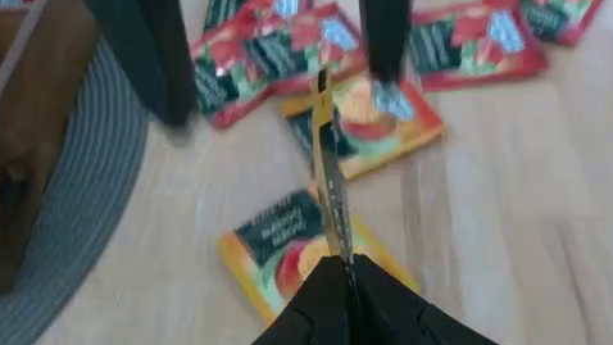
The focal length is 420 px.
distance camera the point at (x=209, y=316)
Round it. 7 inches.
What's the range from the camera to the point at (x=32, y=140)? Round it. 9 inches.
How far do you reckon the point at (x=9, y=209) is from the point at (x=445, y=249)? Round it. 8 inches.
